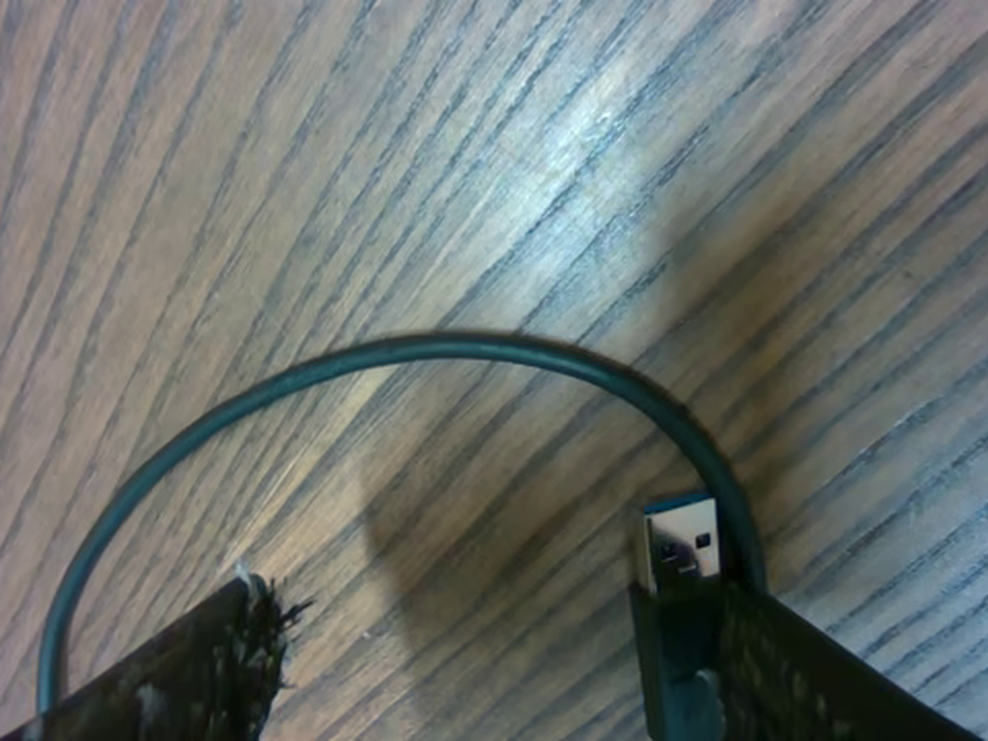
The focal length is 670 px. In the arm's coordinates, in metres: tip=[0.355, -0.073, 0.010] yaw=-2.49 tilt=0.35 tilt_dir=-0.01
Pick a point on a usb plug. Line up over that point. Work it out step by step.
Usb plug: at (690, 540)
Going straight down, the gripper lands at: (537, 549)
Gap right in the picture ≈ 0.025 m
Gap up in the picture ≈ 0.007 m
Picture right, in the arm's axes = (cos(yaw), sin(yaw)) = (cos(-2.49), sin(-2.49)) = (-0.795, -0.606)
Picture up, in the arm's axes = (-sin(yaw), cos(yaw)) = (0.606, -0.795)
Move = gap right × picture right + gap up × picture up = 0.025 × (-0.795, -0.606) + 0.007 × (0.606, -0.795) = (-0.016, -0.021) m
New position = tip + move = (0.355, -0.073) + (-0.016, -0.021) = (0.339, -0.094) m
Distance to move = √((-0.016)² + (-0.021)²) = 0.026 m
Lined up before the move (within 0.02 m)? 0.026 ≥ 0.02, so no
